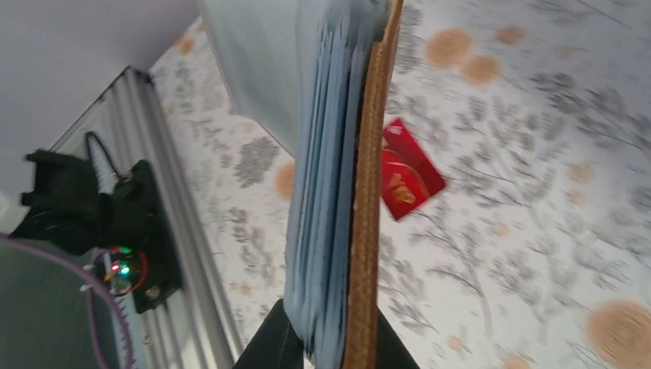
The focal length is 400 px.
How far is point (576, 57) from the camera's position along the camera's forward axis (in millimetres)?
304

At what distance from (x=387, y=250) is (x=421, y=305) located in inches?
2.03

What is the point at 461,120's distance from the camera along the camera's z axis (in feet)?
1.104

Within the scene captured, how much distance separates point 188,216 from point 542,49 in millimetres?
401

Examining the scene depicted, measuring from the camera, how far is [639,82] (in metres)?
0.278

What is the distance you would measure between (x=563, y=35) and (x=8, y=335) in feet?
2.594

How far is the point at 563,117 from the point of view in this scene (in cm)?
29.6

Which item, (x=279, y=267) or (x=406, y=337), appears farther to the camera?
(x=279, y=267)

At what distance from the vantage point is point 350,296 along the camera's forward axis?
6.7cm

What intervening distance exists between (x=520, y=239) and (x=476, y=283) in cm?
4.5

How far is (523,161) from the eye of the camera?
0.301 meters

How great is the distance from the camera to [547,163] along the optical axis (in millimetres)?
292

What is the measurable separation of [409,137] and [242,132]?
20.8 centimetres

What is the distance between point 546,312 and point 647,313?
0.176 ft

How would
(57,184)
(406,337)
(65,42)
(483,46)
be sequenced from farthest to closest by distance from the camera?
1. (65,42)
2. (57,184)
3. (483,46)
4. (406,337)

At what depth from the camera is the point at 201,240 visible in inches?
17.74

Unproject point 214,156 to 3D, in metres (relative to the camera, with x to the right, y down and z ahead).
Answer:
(-0.134, -0.034, 0.481)

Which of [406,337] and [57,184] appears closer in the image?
[406,337]

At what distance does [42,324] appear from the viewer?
1.803 ft

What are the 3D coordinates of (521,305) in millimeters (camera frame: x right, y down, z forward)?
(135, 83, 274)

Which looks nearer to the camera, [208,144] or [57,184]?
[57,184]

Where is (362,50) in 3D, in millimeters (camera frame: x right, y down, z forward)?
(7, -26, 76)

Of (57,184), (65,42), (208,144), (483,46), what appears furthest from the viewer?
(65,42)
